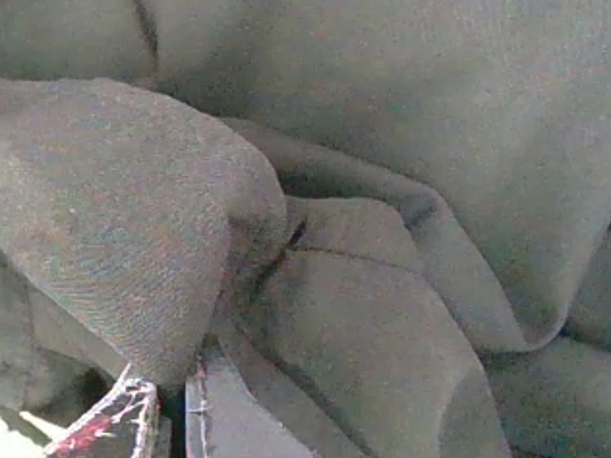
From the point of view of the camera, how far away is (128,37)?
0.259 metres

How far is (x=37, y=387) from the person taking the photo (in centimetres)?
29.9

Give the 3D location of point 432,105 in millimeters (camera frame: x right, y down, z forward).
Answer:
(36, -36, 229)

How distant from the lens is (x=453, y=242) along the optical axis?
0.770ft

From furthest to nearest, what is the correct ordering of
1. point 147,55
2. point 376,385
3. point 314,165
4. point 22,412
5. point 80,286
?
1. point 22,412
2. point 147,55
3. point 314,165
4. point 376,385
5. point 80,286

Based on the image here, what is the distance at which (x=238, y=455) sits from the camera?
0.085 meters

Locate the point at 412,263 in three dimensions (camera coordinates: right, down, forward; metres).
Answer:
(0.028, 0.009, 0.208)

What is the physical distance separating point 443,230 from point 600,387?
0.069 m

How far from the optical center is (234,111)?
0.818 feet

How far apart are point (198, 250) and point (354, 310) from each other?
0.064 metres

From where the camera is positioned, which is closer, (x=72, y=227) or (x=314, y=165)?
(x=72, y=227)

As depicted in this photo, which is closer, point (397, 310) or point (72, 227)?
point (72, 227)

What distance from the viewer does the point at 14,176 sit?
0.133m

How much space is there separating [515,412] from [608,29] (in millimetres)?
120

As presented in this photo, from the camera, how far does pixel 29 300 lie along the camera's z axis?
0.270 m

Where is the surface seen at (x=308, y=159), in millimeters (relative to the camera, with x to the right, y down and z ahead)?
(0, -21, 233)

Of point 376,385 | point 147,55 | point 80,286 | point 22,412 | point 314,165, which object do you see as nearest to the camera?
point 80,286

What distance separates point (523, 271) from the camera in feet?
0.791

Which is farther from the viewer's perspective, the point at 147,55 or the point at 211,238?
the point at 147,55

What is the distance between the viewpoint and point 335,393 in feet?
0.556

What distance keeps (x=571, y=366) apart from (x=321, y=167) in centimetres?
10.0

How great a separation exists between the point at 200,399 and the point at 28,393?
22.9 centimetres

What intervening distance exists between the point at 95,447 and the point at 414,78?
0.167m
